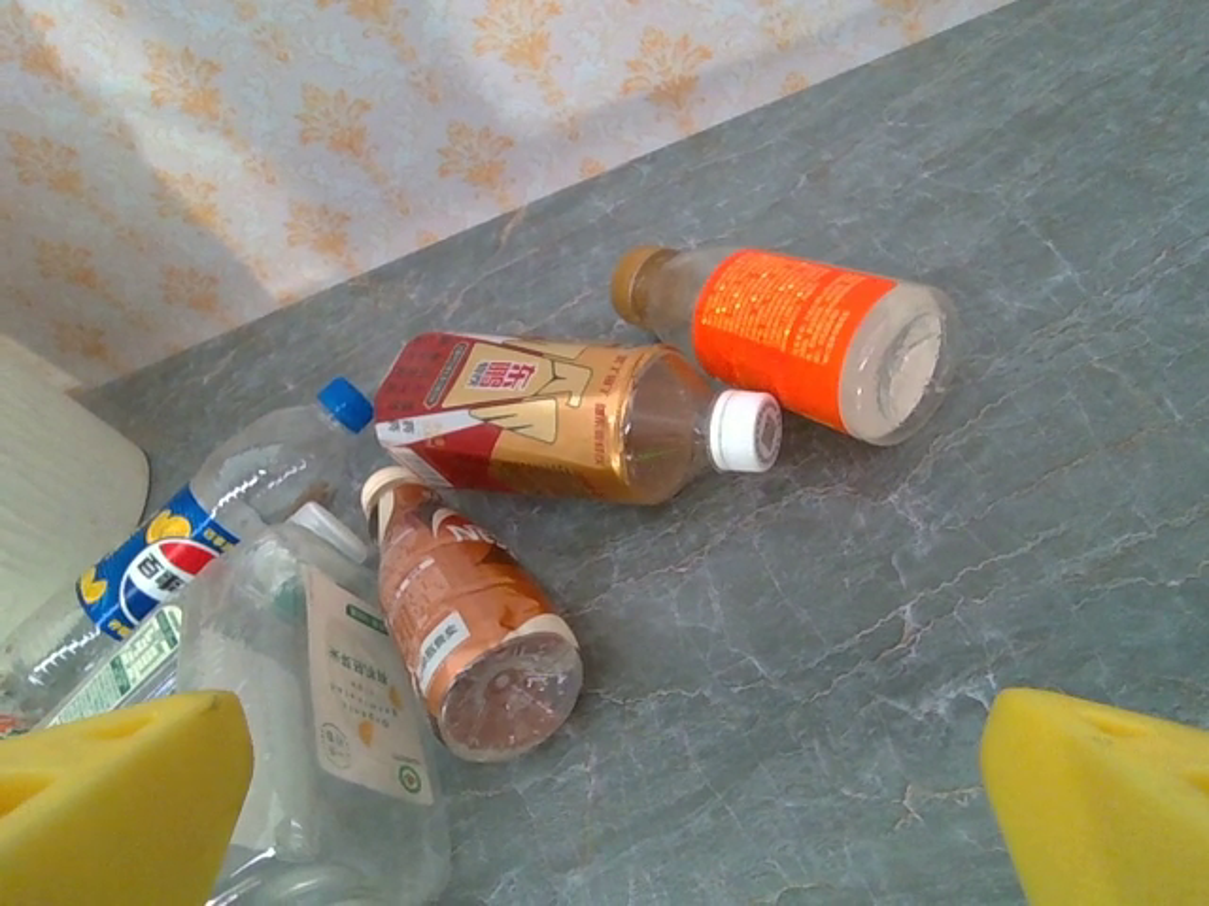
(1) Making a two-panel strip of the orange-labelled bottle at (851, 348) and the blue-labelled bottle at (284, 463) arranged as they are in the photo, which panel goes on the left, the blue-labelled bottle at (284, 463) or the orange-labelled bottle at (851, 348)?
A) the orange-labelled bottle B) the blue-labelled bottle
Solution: B)
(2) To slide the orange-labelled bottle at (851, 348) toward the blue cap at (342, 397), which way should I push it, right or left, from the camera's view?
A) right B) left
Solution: B)
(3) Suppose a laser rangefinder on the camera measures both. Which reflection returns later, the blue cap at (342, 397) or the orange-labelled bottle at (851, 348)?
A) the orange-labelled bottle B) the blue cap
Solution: B)
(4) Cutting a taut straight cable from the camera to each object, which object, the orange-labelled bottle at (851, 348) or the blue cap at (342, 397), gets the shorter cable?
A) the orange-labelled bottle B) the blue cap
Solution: A)
